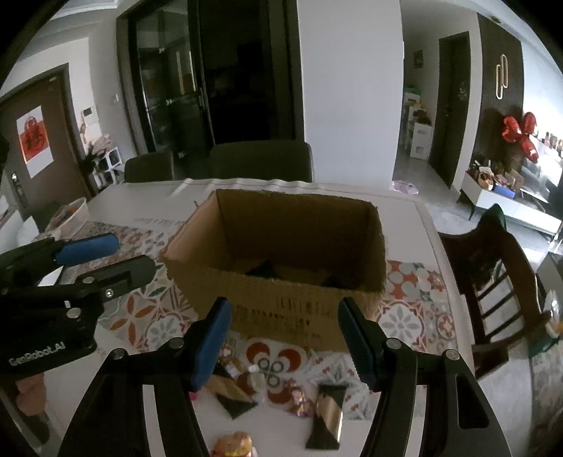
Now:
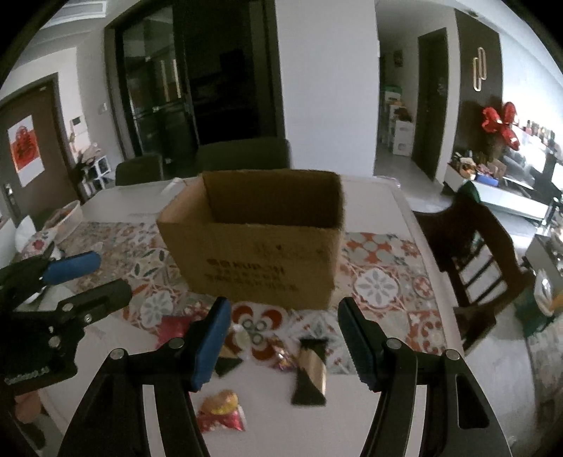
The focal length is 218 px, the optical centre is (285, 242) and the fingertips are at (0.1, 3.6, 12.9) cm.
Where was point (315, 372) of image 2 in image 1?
[332, 419]
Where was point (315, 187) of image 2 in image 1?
[347, 220]
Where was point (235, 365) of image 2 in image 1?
[250, 408]
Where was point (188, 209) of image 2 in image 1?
[198, 238]
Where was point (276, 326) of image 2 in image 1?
[293, 367]
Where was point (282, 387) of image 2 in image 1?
[297, 432]
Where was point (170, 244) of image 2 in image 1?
[179, 281]
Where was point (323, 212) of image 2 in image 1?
[354, 251]
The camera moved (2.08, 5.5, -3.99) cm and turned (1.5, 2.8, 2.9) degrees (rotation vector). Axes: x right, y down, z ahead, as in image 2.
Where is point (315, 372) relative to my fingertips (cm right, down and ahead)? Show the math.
In image 1: (332, 419)
Lens distortion: too large to triangulate
Depth ≈ 22.3 cm
Right of the camera ≈ 3.7 cm
Down from the camera ≈ 15.5 cm
From the fingertips = (right, down, depth) - fingertips = (3.7, 15.5, 22.3) - (0.1, 3.6, 12.9) = (3.6, 11.9, 9.4) cm
Would closing now pinch that exact spot? no
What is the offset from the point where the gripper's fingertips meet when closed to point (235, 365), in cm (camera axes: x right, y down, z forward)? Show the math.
In image 1: (250, 408)
Lens distortion: too large to triangulate
Depth ≈ 24.0 cm
Right of the camera ≈ -6.3 cm
Down from the camera ≈ 15.7 cm
From the fingertips = (right, down, depth) - fingertips = (-6.3, 15.7, 24.0) - (0.1, 3.6, 12.9) = (-6.4, 12.1, 11.1) cm
Would closing now pinch that exact spot? no
